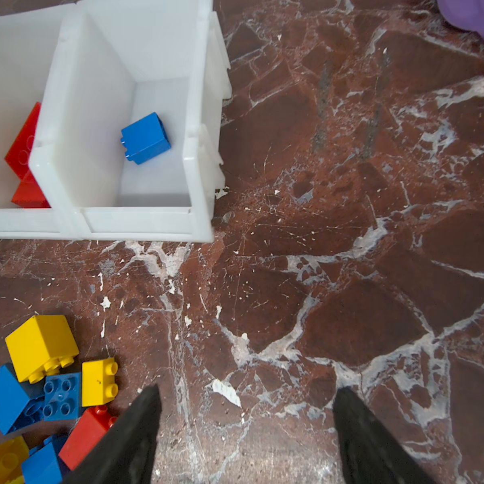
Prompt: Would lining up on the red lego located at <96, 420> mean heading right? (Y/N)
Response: N.

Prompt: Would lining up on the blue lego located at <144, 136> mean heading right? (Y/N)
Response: N.

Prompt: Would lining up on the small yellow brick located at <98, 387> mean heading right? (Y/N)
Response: N.

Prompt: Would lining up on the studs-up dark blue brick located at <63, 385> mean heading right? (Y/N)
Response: N.

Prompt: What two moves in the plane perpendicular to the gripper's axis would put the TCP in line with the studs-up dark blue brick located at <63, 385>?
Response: It's 149 millimeters to the left and 108 millimeters down in the gripper's frame.

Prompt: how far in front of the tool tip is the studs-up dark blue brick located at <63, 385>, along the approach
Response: Something like 86 millimeters.

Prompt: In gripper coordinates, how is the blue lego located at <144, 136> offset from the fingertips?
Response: The fingertips will meet the blue lego located at <144, 136> after a gripper-frame move of 99 millimeters to the left, 56 millimeters up and 215 millimeters forward.

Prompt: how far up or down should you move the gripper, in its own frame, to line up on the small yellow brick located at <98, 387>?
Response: For the arm to point straight at the small yellow brick located at <98, 387>, its up/down shift in the tool frame is 109 millimeters down.

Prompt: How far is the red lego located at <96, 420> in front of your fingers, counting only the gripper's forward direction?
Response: About 71 millimeters, forward only.

